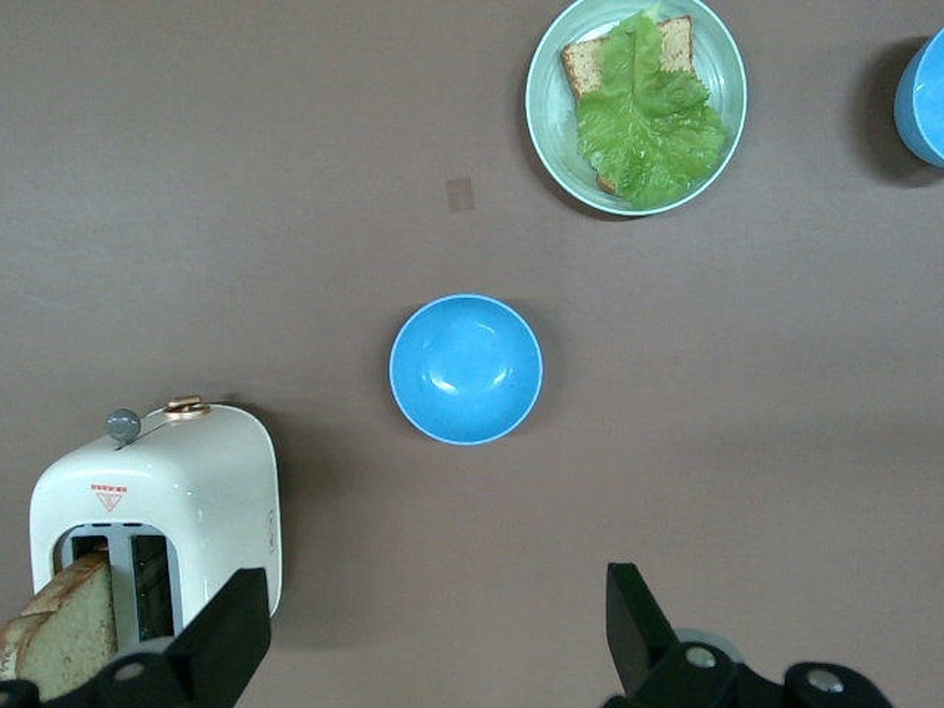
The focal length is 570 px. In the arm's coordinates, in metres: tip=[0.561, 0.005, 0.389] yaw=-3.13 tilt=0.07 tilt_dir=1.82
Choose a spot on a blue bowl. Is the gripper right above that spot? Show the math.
Blue bowl: at (466, 368)
Going straight down, the gripper lands at: (459, 362)
Gap right in the image: about 0.007 m
Gap up in the image: about -0.005 m
Image right, in the arm's axes = (cos(yaw), sin(yaw)) = (cos(-3.13), sin(-3.13)) = (-1.000, -0.012)
Image up, in the arm's axes = (-sin(yaw), cos(yaw)) = (0.012, -1.000)
Move = gap right * image right + gap up * image up = 0.007 * (-1.000, -0.012) + (-0.005) * (0.012, -1.000) = (-0.007, 0.005) m
Target = tip + move = (0.561, 0.005) + (-0.007, 0.005) = (0.554, 0.010) m
Length of the move = sqrt((-0.007)^2 + 0.005^2) = 0.009 m
Lined up (within 0.02 m)? 0.009 < 0.02, so yes
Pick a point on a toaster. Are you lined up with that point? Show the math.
Toaster: at (174, 493)
Going straight down, the gripper lands at: (459, 362)
Gap right in the image: about -0.204 m
Gap up in the image: about -0.066 m
Image right, in the arm's axes = (cos(yaw), sin(yaw)) = (cos(-3.13), sin(-3.13)) = (-1.000, -0.012)
Image up, in the arm's axes = (-sin(yaw), cos(yaw)) = (0.012, -1.000)
Move = gap right * image right + gap up * image up = -0.204 * (-1.000, -0.012) + (-0.066) * (0.012, -1.000) = (0.203, 0.068) m
Target = tip + move = (0.561, 0.005) + (0.203, 0.068) = (0.764, 0.073) m
Length of the move = sqrt(0.203^2 + 0.068^2) = 0.214 m
Lined up (within 0.02 m)? 0.214 >= 0.02, so no
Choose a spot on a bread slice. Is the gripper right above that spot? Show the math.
Bread slice: at (61, 642)
Going straight down, the gripper lands at: (459, 362)
Gap right in the image: about -0.265 m
Gap up in the image: about -0.149 m
Image right, in the arm's axes = (cos(yaw), sin(yaw)) = (cos(-3.13), sin(-3.13)) = (-1.000, -0.012)
Image up, in the arm's axes = (-sin(yaw), cos(yaw)) = (0.012, -1.000)
Move = gap right * image right + gap up * image up = -0.265 * (-1.000, -0.012) + (-0.149) * (0.012, -1.000) = (0.263, 0.152) m
Target = tip + move = (0.561, 0.005) + (0.263, 0.152) = (0.824, 0.157) m
Length of the move = sqrt(0.263^2 + 0.152^2) = 0.304 m
Lined up (within 0.02 m)? 0.304 >= 0.02, so no
